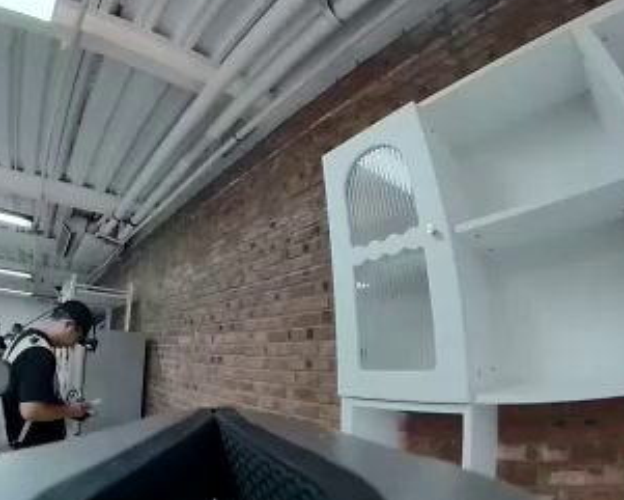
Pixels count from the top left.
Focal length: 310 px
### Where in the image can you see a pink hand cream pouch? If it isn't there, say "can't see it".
can't see it

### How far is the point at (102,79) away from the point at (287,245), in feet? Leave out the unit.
5.0

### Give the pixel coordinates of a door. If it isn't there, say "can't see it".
(394,281)

